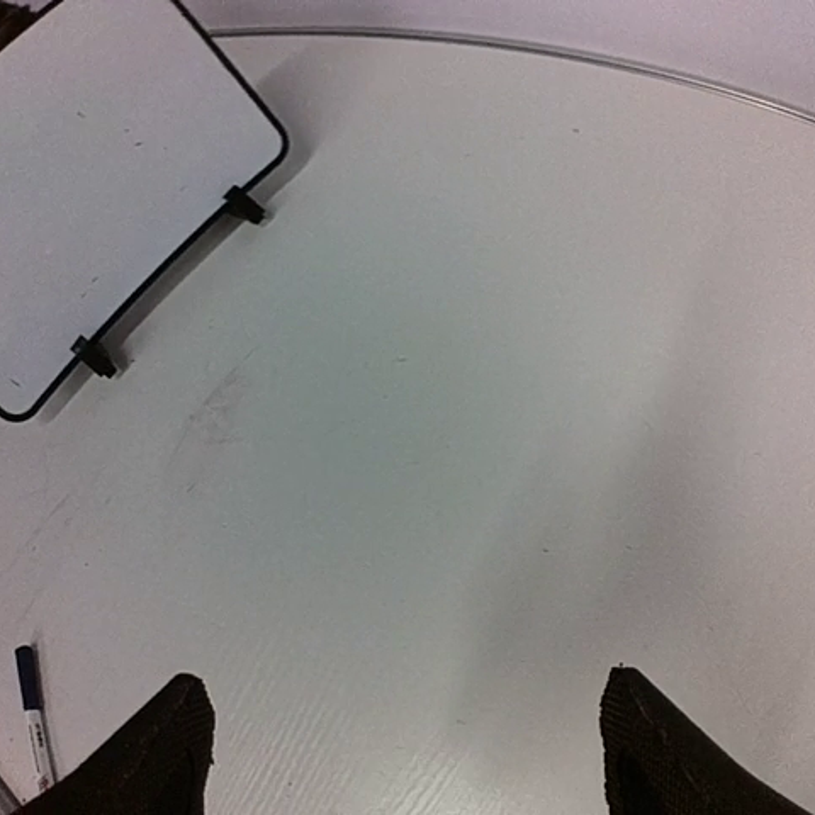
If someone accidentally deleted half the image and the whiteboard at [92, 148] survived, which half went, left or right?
right
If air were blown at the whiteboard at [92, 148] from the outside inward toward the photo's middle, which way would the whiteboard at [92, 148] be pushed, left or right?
right
